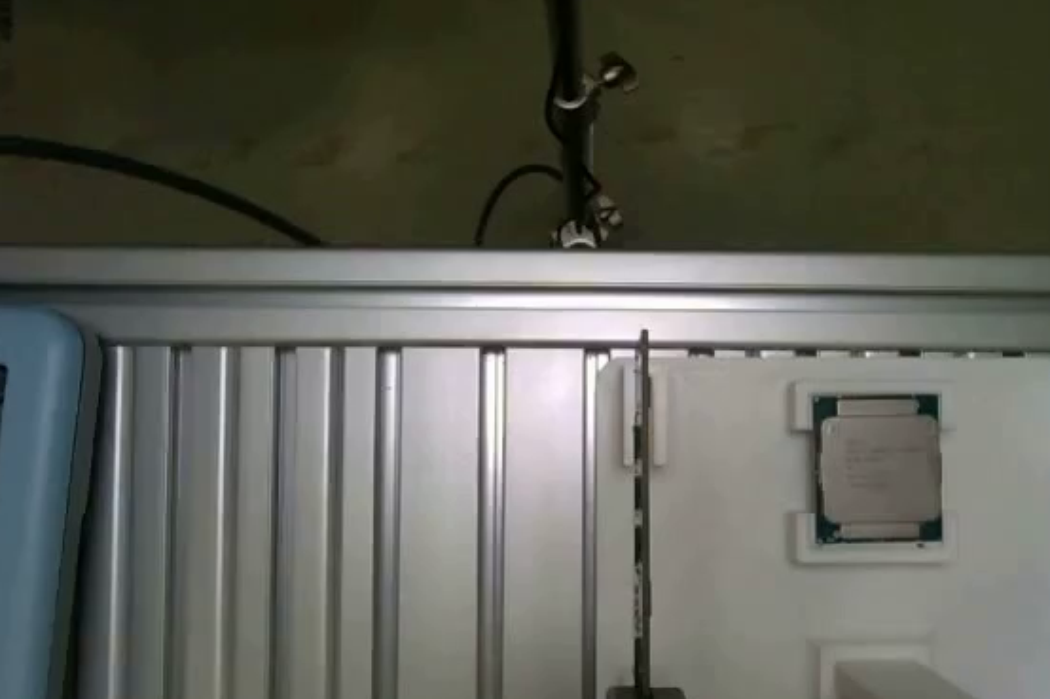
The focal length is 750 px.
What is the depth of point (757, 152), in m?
1.16
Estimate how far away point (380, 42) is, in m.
1.16
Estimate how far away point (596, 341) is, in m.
0.28
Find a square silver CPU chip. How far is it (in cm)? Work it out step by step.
Pixel: (878, 442)
Endpoints: (876, 397), (879, 541)
Span in pixels = √((879 - 876)² + (541 - 397)²) = 144 px
Real span ≈ 5.1 cm
Depth = focal length × real span / span in pixels = 750 × 5.1 / 144 = 26.6 cm
